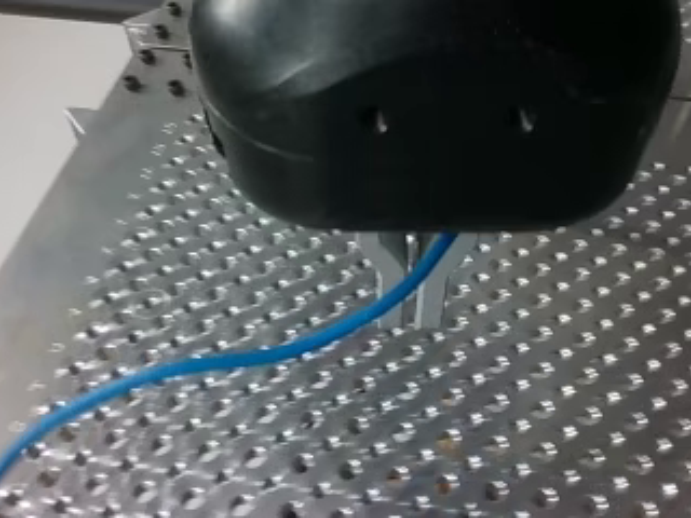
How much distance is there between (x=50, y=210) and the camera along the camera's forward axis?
1.192 ft

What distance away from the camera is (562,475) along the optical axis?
268 mm

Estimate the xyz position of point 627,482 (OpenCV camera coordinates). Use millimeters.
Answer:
(116, 92, 266)

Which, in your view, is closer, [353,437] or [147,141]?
[353,437]

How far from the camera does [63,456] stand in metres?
0.275

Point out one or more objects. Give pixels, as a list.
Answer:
- blue cable [223, 361]

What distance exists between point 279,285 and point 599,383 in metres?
0.159

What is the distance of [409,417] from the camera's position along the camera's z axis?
285 mm

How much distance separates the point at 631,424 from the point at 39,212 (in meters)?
0.316

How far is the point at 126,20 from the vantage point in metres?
0.516

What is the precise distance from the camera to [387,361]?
0.303 metres

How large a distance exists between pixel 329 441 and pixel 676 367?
163 mm

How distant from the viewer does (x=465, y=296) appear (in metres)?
0.326

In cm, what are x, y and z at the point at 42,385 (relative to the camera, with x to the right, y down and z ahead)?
(-13.5, 5.7, 29.7)

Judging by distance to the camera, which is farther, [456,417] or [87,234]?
[87,234]

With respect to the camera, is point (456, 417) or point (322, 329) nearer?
point (456, 417)

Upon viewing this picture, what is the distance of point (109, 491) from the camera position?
0.266m

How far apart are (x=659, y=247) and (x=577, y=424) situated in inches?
4.74
